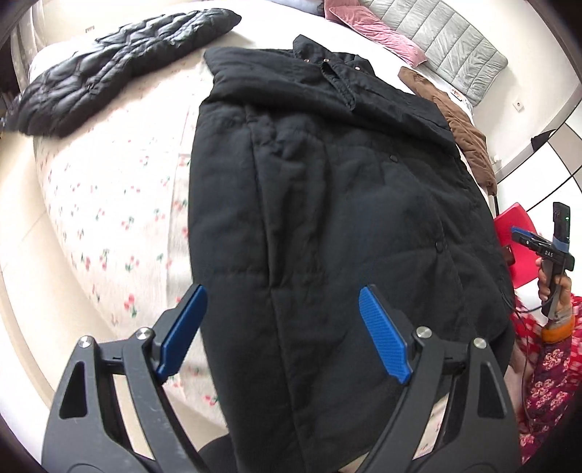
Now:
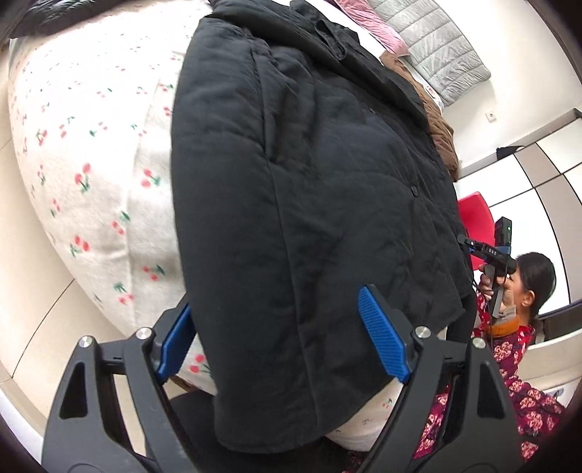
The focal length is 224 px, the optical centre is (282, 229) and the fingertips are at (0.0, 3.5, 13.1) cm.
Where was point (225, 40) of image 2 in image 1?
[224, 137]
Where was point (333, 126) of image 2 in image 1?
[347, 203]
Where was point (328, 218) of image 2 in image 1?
[330, 323]
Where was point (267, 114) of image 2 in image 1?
[269, 234]
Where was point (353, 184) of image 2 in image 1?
[360, 279]
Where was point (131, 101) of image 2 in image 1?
[152, 230]
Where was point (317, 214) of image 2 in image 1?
[318, 324]
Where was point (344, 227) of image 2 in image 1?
[346, 327]
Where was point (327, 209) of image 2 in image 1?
[330, 313]
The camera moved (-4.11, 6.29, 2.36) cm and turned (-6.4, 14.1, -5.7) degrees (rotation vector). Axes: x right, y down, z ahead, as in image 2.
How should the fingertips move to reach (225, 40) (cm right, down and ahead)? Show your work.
Same point in image 1: (224, 137)
Lens distortion: too large to triangulate
Depth by eye ≈ 15.6 cm
Right of the camera ≈ -5.6 cm
Down from the camera ≈ -18.5 cm
Offset = (right, down, depth) − fingertips = (-5.6, -18.5, 15.6) − (0.0, 3.5, 13.1) = (-5.6, -22.0, 2.5) cm
Between the fingers? no
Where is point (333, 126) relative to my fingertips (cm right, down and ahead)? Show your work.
Same point in image 1: (347, 203)
Lens distortion: too large to triangulate
Depth by eye ≈ 20.2 cm
Right of the camera ≈ 5.0 cm
Down from the camera ≈ -10.2 cm
Offset = (right, down, depth) − fingertips = (5.0, -10.2, 20.2) − (0.0, 3.5, 13.1) = (5.0, -13.7, 7.1) cm
Between the fingers? no
